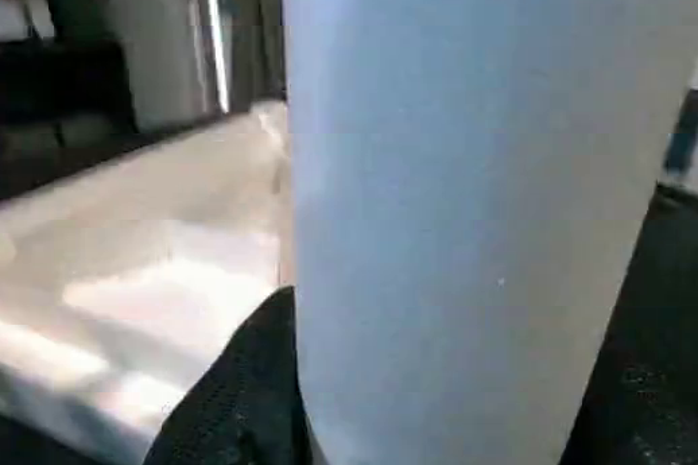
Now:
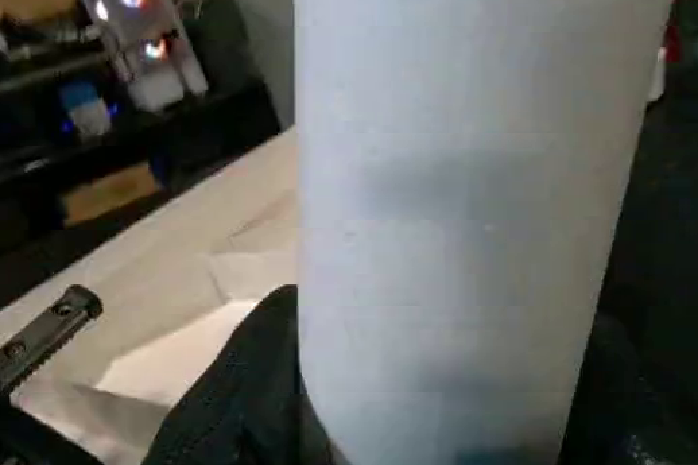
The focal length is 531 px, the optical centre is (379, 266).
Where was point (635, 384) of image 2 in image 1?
on the gripper
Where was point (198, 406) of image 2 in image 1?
on the gripper
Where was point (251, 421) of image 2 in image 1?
on the gripper
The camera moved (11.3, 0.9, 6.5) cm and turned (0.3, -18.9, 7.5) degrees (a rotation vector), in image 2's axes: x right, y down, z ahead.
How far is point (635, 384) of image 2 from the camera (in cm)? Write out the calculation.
Same point in image 1: it moves with the camera, so can't triangulate
Depth by eye ≈ 7.0 cm
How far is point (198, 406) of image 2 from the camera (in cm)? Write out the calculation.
Same point in image 1: it moves with the camera, so can't triangulate
Depth by eye ≈ 6.7 cm
